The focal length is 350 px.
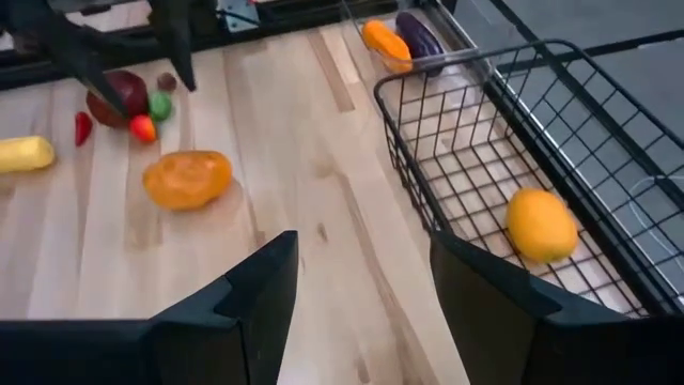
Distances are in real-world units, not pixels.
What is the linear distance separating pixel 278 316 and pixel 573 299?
0.061 m

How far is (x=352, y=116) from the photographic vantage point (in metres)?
0.474

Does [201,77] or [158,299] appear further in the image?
[201,77]

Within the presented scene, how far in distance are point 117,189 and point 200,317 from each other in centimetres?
44.0

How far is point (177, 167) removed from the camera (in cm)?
36.8

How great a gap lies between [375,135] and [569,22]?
6.809 feet

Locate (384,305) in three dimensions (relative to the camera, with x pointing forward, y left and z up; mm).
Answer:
(340, -44, -114)

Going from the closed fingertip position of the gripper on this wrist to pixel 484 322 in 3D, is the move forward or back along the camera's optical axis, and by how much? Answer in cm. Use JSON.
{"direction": "back", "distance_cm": 3.0}

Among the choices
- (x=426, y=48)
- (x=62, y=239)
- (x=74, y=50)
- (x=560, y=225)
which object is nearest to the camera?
(x=74, y=50)

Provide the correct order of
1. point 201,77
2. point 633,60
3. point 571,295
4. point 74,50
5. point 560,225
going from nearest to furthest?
point 571,295, point 74,50, point 560,225, point 201,77, point 633,60

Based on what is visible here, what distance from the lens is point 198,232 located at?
1.272ft

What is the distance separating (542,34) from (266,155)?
1.999 meters

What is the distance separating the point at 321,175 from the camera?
424mm

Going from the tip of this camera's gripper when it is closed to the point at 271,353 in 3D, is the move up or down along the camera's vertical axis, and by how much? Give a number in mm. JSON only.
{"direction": "down", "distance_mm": 18}

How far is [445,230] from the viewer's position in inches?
9.77

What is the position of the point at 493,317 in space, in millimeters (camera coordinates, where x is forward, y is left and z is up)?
(75, -34, -28)

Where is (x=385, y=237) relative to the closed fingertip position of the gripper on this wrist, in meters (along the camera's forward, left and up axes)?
(0.270, -0.040, -0.034)

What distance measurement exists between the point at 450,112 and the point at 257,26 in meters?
0.339

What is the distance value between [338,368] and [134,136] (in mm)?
394

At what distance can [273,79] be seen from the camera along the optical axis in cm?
51.8

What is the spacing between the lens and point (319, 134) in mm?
460

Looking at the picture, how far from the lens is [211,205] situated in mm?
405

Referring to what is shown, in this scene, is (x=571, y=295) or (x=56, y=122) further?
(x=56, y=122)

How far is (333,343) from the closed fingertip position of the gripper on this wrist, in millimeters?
248

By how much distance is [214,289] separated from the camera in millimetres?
68

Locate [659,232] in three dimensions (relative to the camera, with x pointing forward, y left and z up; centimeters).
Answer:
(33.8, -31.7, -4.2)
